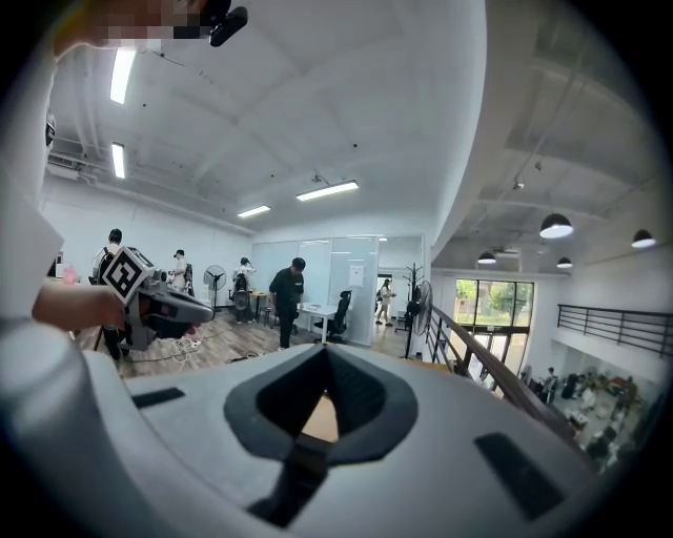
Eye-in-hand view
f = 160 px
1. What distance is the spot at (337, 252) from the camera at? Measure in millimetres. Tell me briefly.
Relative to the camera, the spot at (337, 252) sits at a depth of 3809 mm.
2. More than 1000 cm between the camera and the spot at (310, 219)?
nope
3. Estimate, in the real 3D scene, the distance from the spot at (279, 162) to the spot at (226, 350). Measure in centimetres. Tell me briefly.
The distance of the spot at (279, 162) from the spot at (226, 350) is about 388.3 cm.
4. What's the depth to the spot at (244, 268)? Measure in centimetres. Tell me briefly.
The estimated depth of the spot at (244, 268) from the camera is 327.6 cm.
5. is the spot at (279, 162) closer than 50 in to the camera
nope
